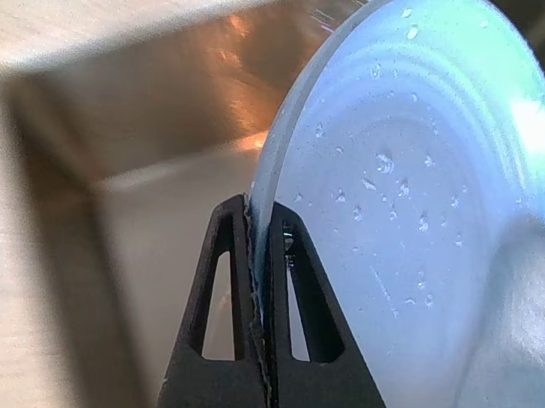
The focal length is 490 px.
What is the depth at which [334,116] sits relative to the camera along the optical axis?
0.563 ft

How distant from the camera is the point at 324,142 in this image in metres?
0.171

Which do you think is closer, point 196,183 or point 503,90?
point 503,90

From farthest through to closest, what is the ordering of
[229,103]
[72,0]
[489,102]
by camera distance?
[229,103] → [72,0] → [489,102]

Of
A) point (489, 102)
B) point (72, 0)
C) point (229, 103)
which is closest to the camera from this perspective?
point (489, 102)

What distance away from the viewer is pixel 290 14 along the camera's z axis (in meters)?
0.375

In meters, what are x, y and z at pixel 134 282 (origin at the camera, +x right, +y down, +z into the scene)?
(-0.136, 0.077, 0.463)

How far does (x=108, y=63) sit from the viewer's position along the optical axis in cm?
33.8

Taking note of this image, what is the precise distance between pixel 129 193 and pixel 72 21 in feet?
0.671

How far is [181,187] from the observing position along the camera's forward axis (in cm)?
50.4

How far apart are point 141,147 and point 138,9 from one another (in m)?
0.144

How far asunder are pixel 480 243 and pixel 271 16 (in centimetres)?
23.0

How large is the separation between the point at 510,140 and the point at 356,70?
9.3 cm

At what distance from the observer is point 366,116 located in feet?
0.596

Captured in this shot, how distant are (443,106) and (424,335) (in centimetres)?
9.1

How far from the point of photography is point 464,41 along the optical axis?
0.198m

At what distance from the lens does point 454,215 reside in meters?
0.216

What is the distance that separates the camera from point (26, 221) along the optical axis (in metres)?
0.272

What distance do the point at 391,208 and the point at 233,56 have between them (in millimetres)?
240

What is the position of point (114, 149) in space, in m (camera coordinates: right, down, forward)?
(-0.144, -0.049, 0.432)

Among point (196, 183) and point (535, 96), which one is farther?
point (196, 183)

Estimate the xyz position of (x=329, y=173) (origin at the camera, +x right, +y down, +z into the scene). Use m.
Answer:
(0.019, -0.010, 0.174)

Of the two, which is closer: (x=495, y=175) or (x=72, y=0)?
(x=495, y=175)
